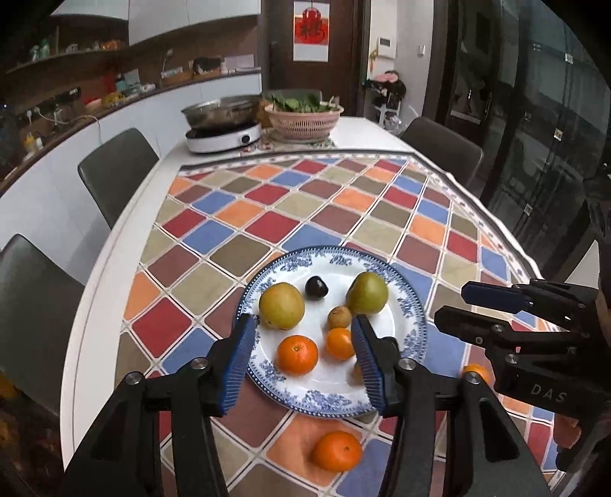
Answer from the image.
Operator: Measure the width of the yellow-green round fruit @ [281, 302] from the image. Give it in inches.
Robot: roughly 1.8 in
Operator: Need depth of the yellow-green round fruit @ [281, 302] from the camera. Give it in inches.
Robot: 8.9 in or so.
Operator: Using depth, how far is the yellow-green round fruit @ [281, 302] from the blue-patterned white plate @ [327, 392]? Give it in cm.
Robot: That's roughly 9.9 cm.
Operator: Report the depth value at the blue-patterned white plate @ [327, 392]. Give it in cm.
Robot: Its depth is about 19.8 cm.
